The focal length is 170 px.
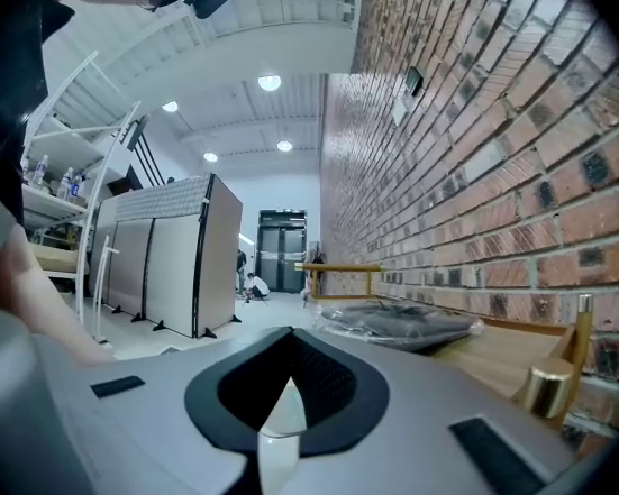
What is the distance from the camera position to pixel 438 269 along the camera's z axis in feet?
1.465

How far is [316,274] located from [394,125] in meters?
0.754

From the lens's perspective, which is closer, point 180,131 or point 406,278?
point 406,278

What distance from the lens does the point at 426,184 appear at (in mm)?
492

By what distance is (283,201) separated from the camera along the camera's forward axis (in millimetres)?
6205

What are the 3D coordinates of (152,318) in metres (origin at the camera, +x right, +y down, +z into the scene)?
(-1.829, 0.860, 1.438)

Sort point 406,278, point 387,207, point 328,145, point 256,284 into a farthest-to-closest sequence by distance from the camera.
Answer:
point 256,284
point 328,145
point 387,207
point 406,278

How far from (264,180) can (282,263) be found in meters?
3.386

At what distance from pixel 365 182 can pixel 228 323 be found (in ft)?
7.443

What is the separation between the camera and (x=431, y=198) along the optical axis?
1.548 feet

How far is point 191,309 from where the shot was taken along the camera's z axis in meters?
1.391

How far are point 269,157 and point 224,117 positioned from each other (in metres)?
2.410

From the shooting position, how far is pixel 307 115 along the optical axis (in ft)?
15.888

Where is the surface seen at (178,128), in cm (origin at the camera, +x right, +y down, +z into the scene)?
(-473.7, -440.0, 434.5)

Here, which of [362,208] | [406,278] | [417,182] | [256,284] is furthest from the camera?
[256,284]

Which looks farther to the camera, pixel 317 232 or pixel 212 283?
pixel 317 232

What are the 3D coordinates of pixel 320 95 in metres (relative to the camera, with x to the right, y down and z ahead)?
(0.399, -4.196, 3.758)

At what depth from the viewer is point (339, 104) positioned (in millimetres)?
1783

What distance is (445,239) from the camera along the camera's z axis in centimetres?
42.1

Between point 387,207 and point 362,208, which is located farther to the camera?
point 362,208

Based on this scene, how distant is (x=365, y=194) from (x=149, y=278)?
7.988ft

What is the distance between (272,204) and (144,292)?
522.0 centimetres

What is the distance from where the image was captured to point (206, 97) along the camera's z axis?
11.550 ft
